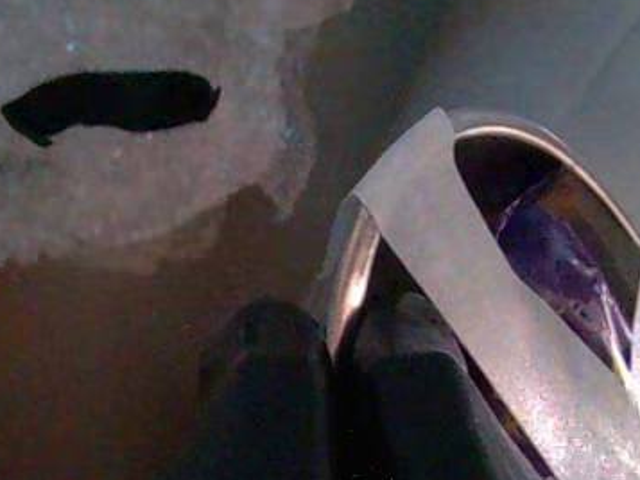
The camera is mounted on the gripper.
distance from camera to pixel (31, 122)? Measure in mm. Its depth is about 175mm.
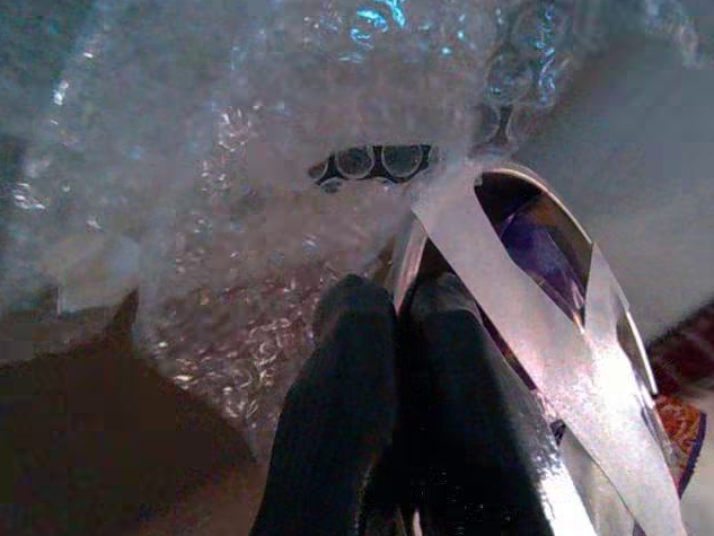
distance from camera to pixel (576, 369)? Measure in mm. Its depth is about 129mm.
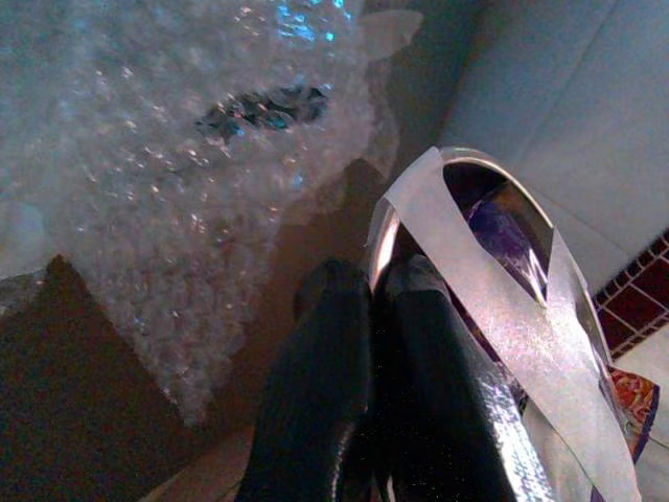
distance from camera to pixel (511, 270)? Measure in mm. Its depth is about 138mm.
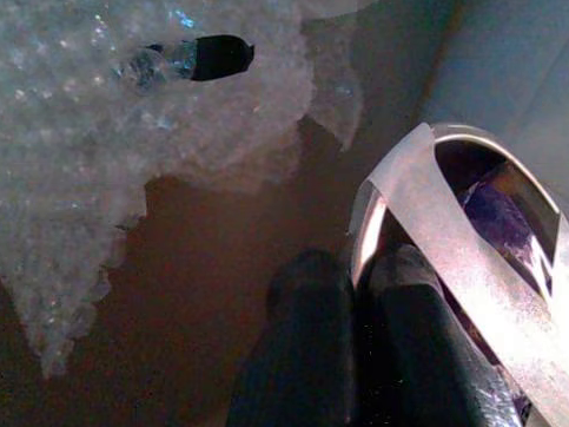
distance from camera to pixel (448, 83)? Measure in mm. Its depth is about 505mm.
